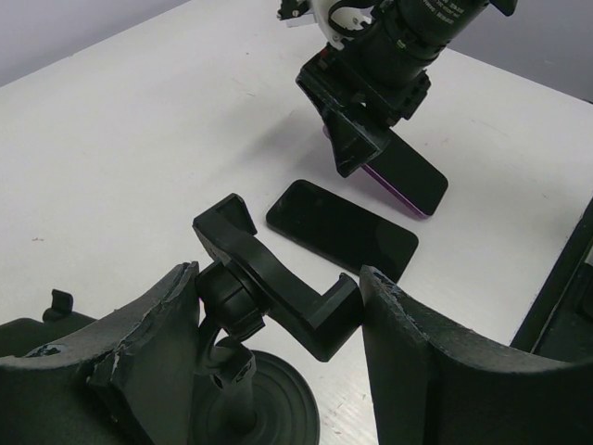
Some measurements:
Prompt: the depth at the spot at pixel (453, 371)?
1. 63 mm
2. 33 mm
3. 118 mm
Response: 1

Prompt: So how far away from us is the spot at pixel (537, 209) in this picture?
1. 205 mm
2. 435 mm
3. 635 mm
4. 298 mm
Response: 2

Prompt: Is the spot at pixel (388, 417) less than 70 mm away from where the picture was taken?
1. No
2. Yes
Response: 1

